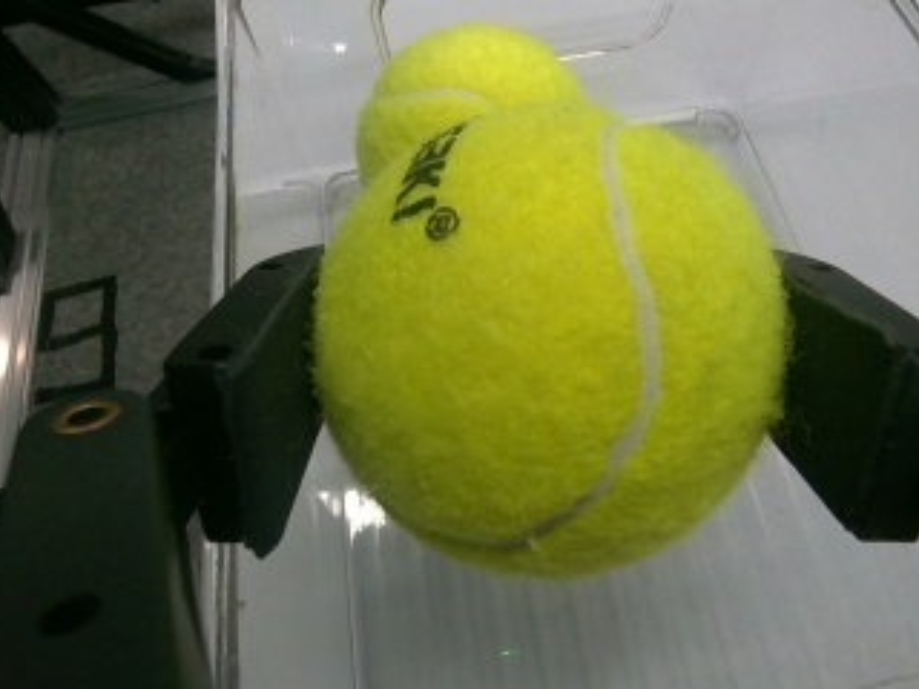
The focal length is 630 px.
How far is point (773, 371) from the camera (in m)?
0.087
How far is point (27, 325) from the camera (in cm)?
97.5
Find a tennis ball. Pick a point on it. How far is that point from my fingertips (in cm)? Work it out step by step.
Where the fingertips would meet: at (523, 317), depth ≈ 10.8 cm
Tennis ball: at (552, 328), depth ≈ 7.3 cm
Forward = object depth − fingertip depth = 7.3 − 10.8 = -3.5 cm
Right of the fingertips ≈ 0.2 cm
Down from the fingertips ≈ 0.3 cm
Distance = √(forward² + right² + down²) = √((-3.5)² + 0.2² + 0.3²) = 3.5 cm
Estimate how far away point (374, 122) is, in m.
0.164
